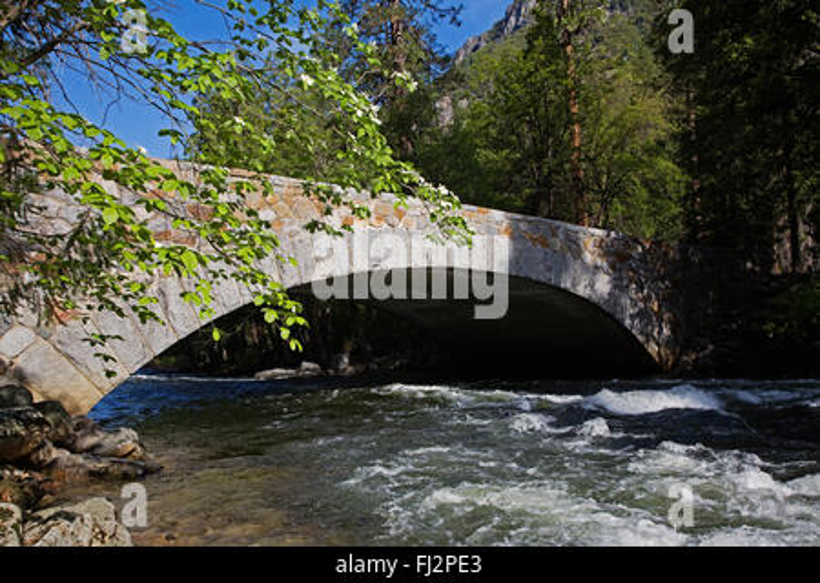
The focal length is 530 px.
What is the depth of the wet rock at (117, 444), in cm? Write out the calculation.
Endpoints: (90, 452), (145, 453)
Actual size ≈ 38.8 cm
Size in pixels = √((145 - 90)² + (453 - 452)²) = 55 px
Distance = focal length × actual size / size in pixels = 530 × 38.8 / 55 = 373.9 cm
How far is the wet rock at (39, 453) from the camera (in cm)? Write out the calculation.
Endpoints: (27, 467), (53, 443)
Actual size ≈ 21.3 cm
Size in pixels = √((53 - 27)² + (467 - 443)²) = 35 px
Distance = focal length × actual size / size in pixels = 530 × 21.3 / 35 = 322.5 cm
